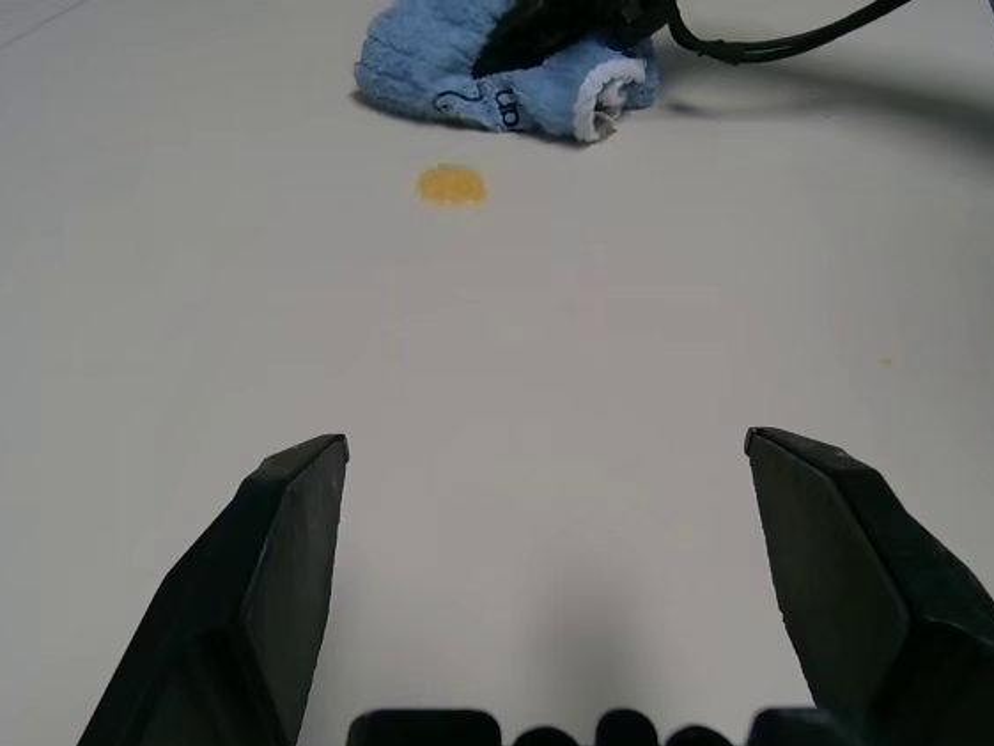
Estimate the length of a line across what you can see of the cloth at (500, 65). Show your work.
Physical size ≈ 17.0 cm
Edge pixels: (364, 44), (654, 89)
Apparent size = √((654 - 364)² + (89 - 44)²) = 293 px
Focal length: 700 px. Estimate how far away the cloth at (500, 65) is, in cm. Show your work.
Depth = focal length · physical size / apparent size = 700 · 17.0 / 293 = 40.6 cm
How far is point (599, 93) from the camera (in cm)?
38.1
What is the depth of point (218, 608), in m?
0.080
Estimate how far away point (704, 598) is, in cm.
21.4
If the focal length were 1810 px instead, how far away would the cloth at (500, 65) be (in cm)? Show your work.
Depth = focal length · physical size / apparent size = 1810 · 17.0 / 293 = 105.0 cm
